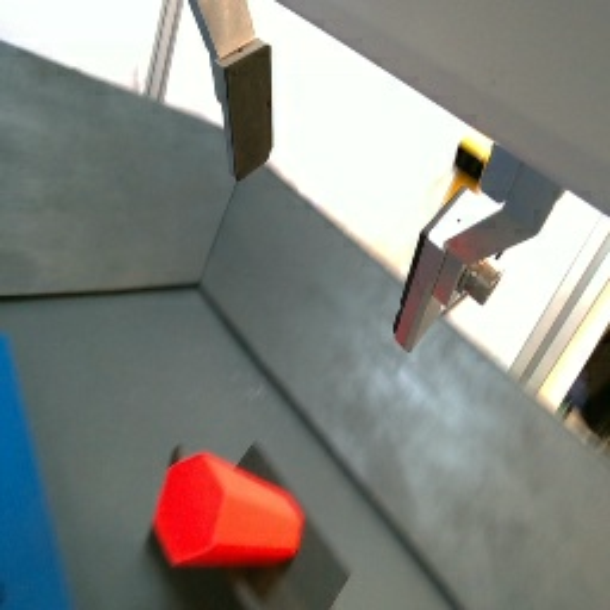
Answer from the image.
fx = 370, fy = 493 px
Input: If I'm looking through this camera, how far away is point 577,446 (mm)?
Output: 413
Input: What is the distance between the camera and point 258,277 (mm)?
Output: 561
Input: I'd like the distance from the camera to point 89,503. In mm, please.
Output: 283
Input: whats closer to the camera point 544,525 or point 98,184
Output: point 544,525
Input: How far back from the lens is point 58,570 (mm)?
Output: 199
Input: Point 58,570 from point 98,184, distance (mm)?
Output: 363
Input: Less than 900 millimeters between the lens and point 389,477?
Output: Yep
